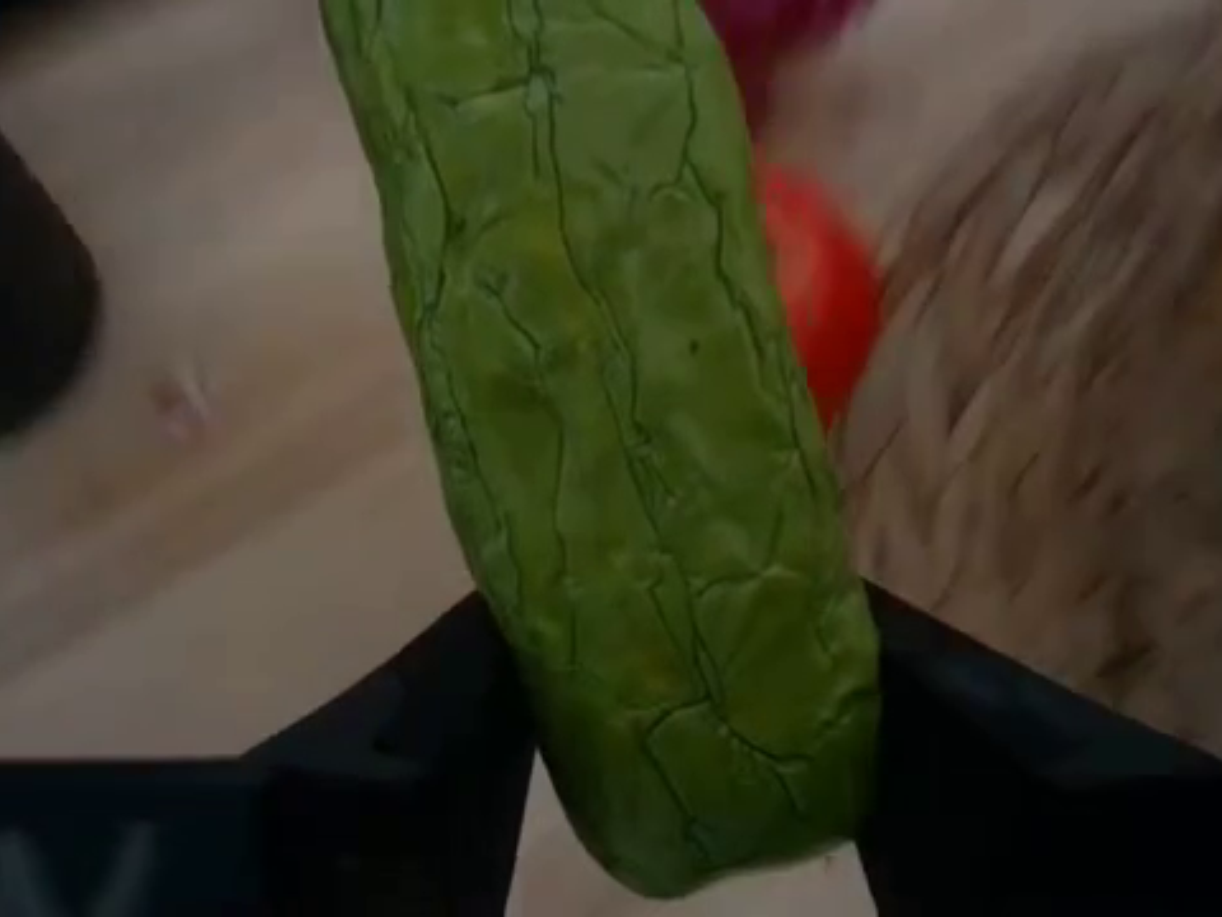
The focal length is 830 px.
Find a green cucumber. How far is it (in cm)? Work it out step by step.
Location: (622, 424)
Opposite edges: (439, 463), (799, 372)
Apparent size = √((799 − 439)² + (463 − 372)²) = 371 px
Real size ≈ 3.6 cm
Distance from the camera = focal length × real size ÷ apparent size = 830 × 3.6 ÷ 371 = 8.1 cm
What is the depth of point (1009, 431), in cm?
23.1
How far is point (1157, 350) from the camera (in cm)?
23.7
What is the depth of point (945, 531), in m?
0.226
